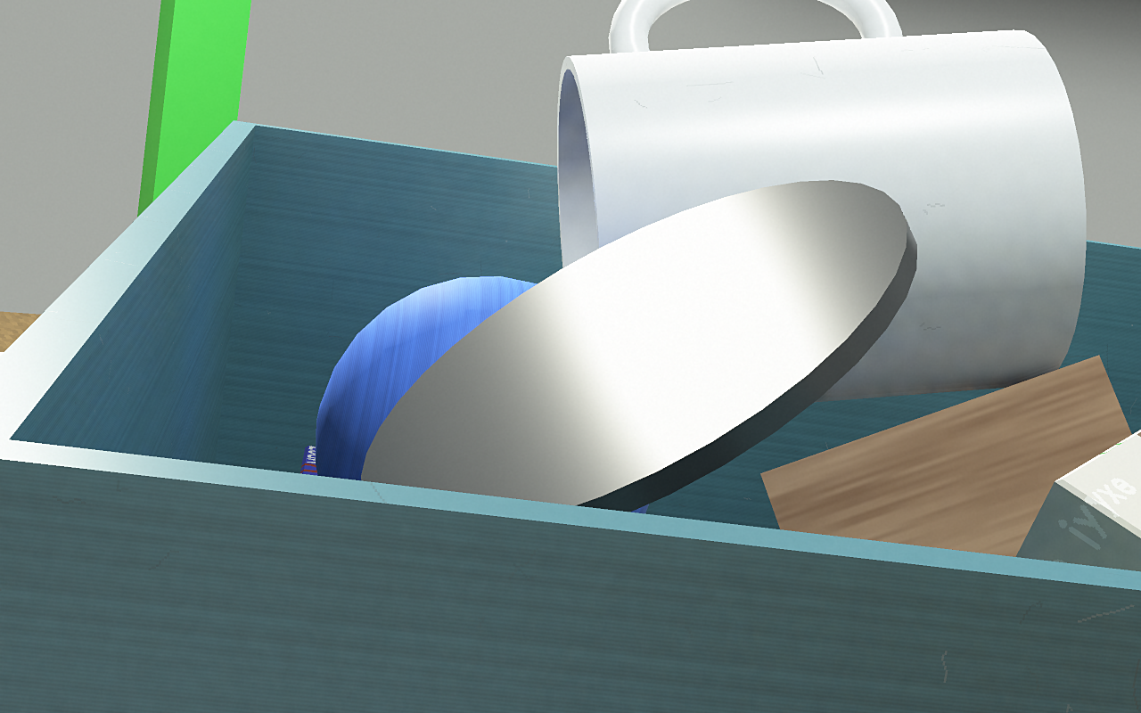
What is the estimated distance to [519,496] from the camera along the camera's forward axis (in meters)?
0.28

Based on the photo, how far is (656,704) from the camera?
0.517 ft

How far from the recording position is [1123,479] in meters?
0.34

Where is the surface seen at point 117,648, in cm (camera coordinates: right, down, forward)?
(-3.6, 2.3, 15.2)

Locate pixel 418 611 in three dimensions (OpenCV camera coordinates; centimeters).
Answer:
(-1.2, 2.0, 15.4)

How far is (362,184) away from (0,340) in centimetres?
387.6

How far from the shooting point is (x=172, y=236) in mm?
293

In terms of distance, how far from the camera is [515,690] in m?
0.16

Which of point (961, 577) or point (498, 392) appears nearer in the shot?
point (961, 577)

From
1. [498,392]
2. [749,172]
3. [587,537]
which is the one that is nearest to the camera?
[587,537]

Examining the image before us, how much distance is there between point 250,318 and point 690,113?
167 millimetres

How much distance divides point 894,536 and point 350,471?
0.15 metres

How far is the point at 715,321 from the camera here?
11.76 inches

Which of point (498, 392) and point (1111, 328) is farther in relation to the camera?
point (1111, 328)

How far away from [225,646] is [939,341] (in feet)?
1.02

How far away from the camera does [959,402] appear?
570 mm

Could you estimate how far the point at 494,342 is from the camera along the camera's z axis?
0.34 meters

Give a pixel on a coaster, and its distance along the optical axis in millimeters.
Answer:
[658, 352], 299 millimeters
